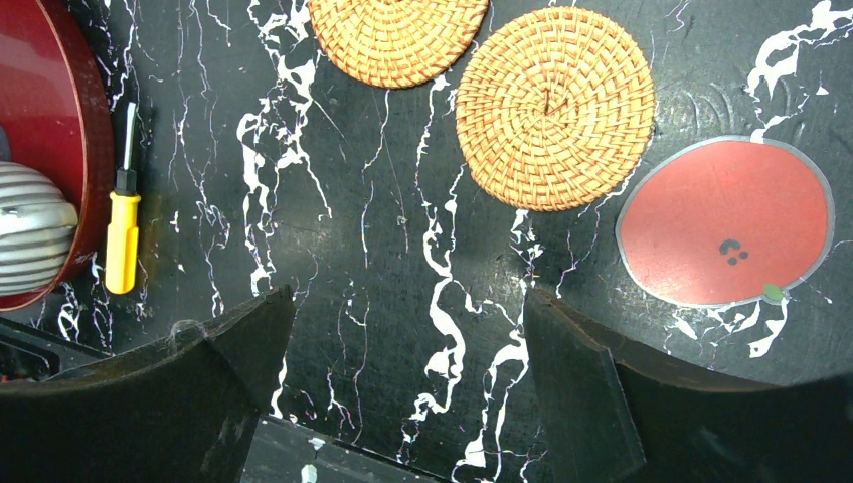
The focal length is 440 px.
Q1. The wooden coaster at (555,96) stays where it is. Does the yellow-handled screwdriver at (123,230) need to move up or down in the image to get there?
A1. Up

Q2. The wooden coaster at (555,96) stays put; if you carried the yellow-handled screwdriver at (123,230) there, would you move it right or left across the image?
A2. Right

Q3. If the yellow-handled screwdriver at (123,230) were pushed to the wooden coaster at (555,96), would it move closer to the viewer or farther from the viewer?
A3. Closer

